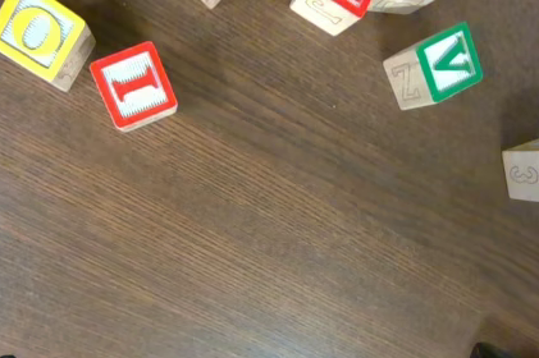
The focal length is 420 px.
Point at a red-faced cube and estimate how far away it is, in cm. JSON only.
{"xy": [129, 77], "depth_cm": 18.1}
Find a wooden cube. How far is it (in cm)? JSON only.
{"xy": [39, 33], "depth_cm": 17.3}
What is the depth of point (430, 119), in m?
0.240
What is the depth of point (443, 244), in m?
0.255
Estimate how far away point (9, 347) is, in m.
0.223
